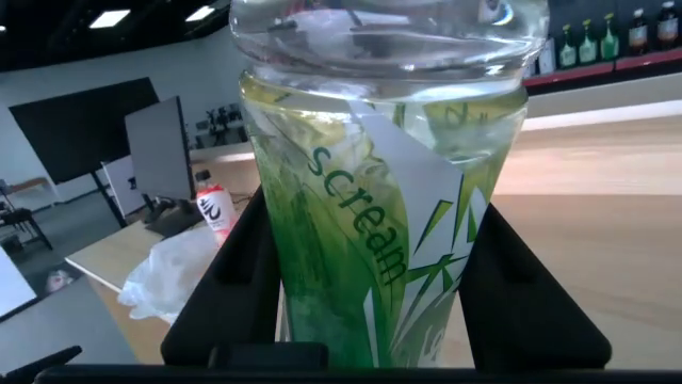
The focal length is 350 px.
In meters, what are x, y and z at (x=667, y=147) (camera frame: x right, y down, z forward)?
(0.419, -0.059, 0.439)

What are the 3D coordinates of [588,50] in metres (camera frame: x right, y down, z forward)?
(1.116, -0.643, 1.538)

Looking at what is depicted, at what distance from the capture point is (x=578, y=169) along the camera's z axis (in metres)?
0.52

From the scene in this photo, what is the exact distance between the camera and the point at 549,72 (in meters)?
1.67

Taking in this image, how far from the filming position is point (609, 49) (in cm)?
149.3

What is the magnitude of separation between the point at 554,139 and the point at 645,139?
0.10 m

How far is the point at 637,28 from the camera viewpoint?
1418 mm

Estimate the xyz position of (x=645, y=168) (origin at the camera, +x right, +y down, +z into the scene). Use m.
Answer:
(0.413, -0.035, 0.465)

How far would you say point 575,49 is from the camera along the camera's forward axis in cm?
156.7

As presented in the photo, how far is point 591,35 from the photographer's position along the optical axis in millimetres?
1518

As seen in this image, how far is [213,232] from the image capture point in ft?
2.52

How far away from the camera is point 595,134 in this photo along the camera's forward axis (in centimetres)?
48.6

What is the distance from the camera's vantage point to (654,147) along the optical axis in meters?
0.45
